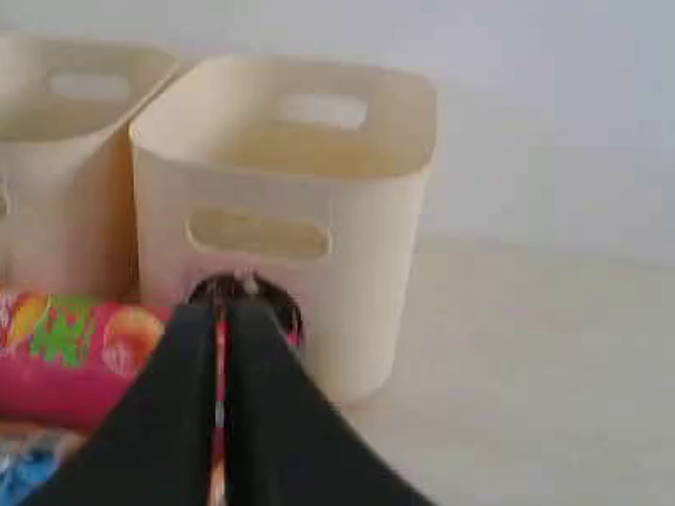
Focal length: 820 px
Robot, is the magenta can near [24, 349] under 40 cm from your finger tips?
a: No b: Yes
b: Yes

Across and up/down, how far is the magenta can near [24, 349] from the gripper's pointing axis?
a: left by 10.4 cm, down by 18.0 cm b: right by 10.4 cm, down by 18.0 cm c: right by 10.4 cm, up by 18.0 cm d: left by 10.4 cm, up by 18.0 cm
a: left by 10.4 cm, down by 18.0 cm

